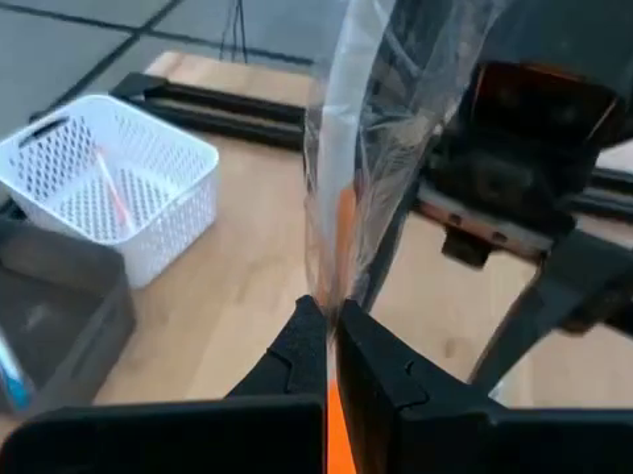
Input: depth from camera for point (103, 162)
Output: 19.2 in
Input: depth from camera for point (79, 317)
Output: 14.6 in
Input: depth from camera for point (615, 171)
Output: 19.6 in
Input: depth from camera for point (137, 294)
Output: 15.4 in
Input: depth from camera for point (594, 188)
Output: 19.6 in
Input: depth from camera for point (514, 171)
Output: 6.9 in
